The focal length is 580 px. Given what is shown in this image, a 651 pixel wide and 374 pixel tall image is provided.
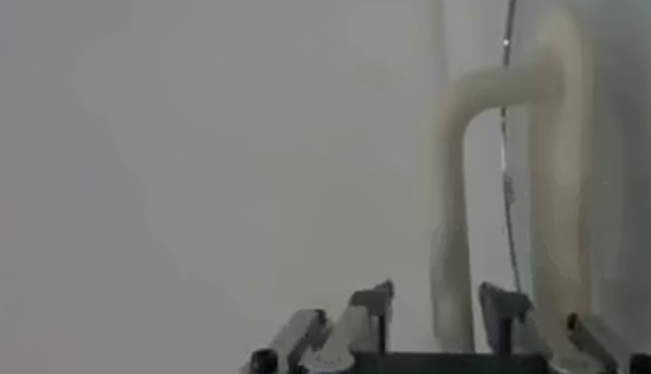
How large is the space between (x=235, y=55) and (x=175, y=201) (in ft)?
0.478

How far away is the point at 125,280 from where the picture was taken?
22.66 inches

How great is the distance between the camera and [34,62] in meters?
0.547

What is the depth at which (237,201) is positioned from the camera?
553 mm

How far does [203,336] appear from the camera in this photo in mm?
579

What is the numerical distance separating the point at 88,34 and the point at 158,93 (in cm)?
7.8

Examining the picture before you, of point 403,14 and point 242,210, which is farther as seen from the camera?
point 242,210

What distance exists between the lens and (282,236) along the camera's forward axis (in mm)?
555

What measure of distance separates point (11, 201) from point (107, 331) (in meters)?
0.147

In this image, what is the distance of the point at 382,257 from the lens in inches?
21.64

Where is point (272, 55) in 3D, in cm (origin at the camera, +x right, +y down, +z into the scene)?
(-4.6, -11.9, 52.7)

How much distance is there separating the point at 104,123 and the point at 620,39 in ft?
1.517

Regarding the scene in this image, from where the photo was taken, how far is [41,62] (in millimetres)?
546

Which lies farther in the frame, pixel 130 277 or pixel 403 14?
pixel 130 277

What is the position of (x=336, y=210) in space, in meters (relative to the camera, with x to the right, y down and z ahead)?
(0.013, 0.022, 0.546)

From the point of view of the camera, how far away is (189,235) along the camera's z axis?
0.563 metres

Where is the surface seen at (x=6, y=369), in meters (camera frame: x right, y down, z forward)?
(-0.295, 0.171, 0.600)

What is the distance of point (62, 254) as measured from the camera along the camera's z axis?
0.576 metres

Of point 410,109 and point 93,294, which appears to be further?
point 93,294

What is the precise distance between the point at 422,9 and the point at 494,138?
7.67 inches

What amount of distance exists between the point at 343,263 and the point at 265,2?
249 mm
